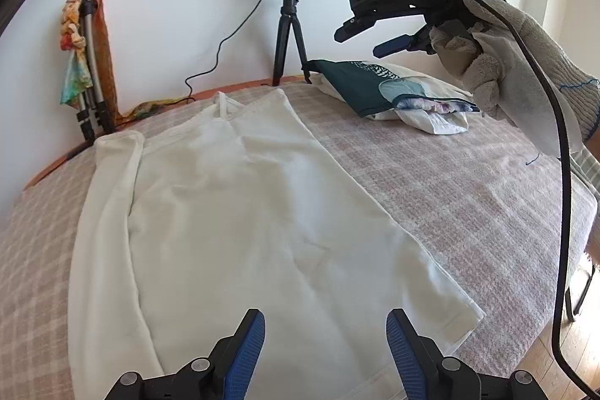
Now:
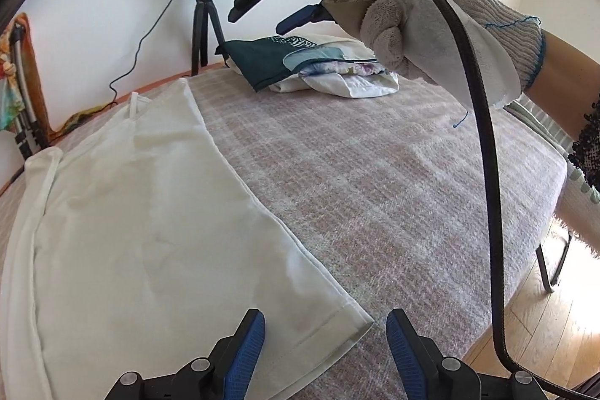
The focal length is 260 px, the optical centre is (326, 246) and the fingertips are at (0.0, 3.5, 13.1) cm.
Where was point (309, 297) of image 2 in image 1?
[446, 297]
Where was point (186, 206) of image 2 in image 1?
[328, 216]
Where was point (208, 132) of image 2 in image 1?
[324, 148]
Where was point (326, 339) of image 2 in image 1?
[460, 326]
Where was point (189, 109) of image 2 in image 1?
[295, 121]
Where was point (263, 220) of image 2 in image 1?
[406, 237]
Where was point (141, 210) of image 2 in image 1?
[276, 212]
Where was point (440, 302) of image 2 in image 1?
[517, 307]
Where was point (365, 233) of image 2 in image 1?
[469, 254]
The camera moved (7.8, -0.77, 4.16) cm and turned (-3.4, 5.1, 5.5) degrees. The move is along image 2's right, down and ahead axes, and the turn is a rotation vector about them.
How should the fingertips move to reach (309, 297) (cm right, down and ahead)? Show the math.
In image 1: (446, 297)
Lens distortion: too large to triangulate
Depth ≈ 13.6 cm
Right of the camera = (x - centre x) * depth / focal length = (309 - 326) * 13.6 / 260 = -0.9 cm
Down from the camera = (y - centre y) * depth / focal length = (297 - 246) * 13.6 / 260 = 2.7 cm
Offset = (right, down, depth) - fingertips = (-0.9, 2.7, 13.6) - (0.0, 3.5, 13.1) = (-0.9, -0.8, 0.5) cm
Between the fingers? maybe
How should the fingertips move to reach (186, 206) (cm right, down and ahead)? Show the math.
In image 1: (328, 216)
Lens distortion: too large to triangulate
Depth ≈ 16.1 cm
Right of the camera ≈ -9.8 cm
Down from the camera ≈ -2.8 cm
Offset = (right, down, depth) - fingertips = (-9.8, -2.8, 16.1) - (0.0, 3.5, 13.1) = (-9.8, -6.3, 3.0) cm
Between the fingers? no
